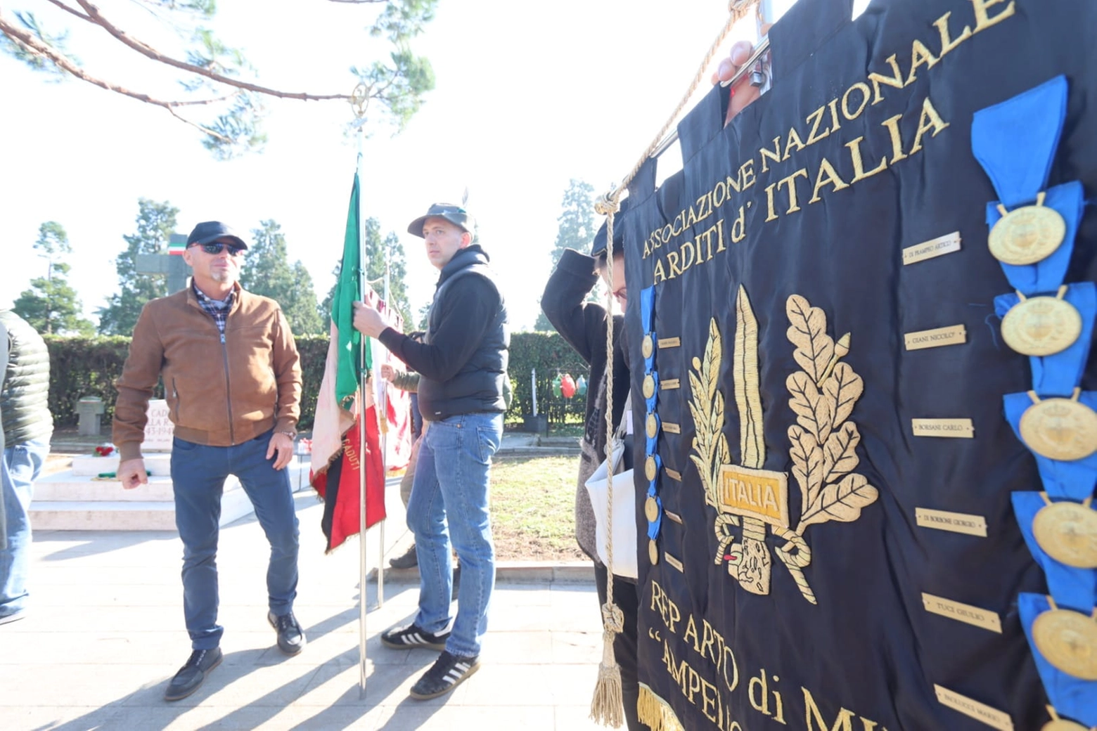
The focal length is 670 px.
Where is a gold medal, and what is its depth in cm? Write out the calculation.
Position in the image: (1041, 325)
Opposite edges: (1002, 332), (1081, 318)
Span in pixels = sqrt((1081 - 1002)^2 + (332 - 318)^2) = 80 px
Real span: about 3.1 cm
Depth = focal length * real span / span in pixels = 670 * 3.1 / 80 = 26.0 cm
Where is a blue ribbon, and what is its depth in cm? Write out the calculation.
Position in the image: (1020, 139)
Opposite edges: (998, 197), (1060, 74)
Span in pixels = sqrt((1060 - 998)^2 + (197 - 74)^2) = 138 px
Real span: about 5.5 cm
Depth = focal length * real span / span in pixels = 670 * 5.5 / 138 = 26.7 cm
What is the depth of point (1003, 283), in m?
0.277
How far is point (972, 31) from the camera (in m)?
0.283
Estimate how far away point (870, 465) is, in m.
0.326
